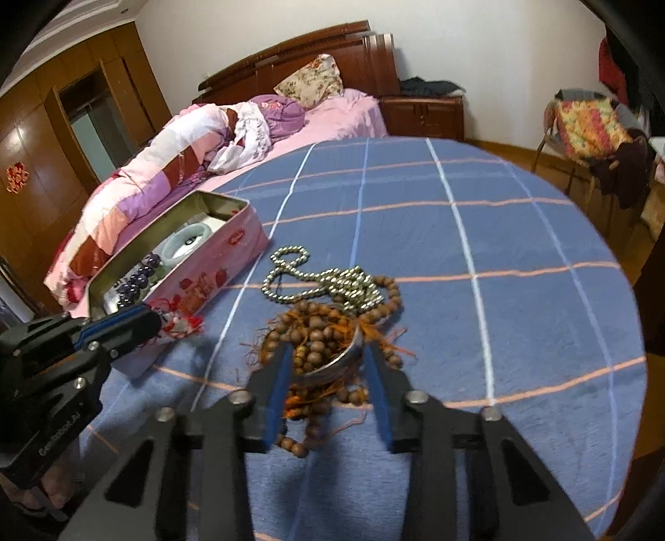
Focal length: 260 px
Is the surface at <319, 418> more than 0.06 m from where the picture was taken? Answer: Yes.
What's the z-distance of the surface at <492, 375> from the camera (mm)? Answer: 114
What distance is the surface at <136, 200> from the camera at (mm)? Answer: 740
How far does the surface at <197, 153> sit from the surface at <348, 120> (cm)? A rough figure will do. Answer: 73
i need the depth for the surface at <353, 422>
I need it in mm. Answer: 124
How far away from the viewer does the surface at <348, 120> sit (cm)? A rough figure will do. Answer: 108
